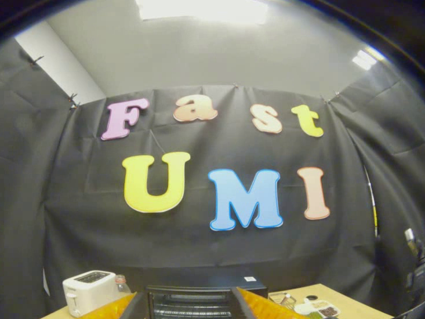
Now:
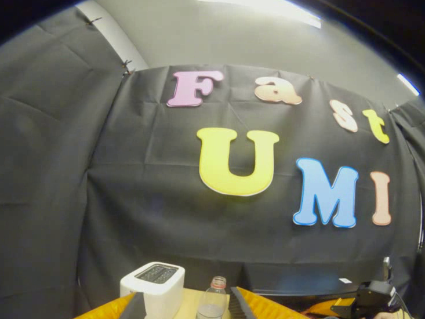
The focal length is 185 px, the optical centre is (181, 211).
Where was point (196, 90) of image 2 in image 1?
[125, 121]
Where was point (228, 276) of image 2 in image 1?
[159, 280]
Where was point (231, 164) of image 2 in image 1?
[149, 186]
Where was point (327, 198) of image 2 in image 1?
[244, 203]
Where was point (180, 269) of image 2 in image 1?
[111, 274]
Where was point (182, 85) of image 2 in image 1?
[114, 118]
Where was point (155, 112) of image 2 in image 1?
[92, 146]
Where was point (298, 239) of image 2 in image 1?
[220, 243]
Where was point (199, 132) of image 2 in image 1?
[124, 162]
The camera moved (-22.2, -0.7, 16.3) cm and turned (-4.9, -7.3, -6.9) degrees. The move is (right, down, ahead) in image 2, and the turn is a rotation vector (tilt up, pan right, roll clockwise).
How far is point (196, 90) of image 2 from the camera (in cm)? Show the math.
Match in image 1: (125, 121)
Lens distortion: too large to triangulate
Estimated depth: about 81.7 cm
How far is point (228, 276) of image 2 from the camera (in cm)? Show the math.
Match in image 1: (159, 280)
Lens distortion: too large to triangulate
Estimated depth: about 68.1 cm
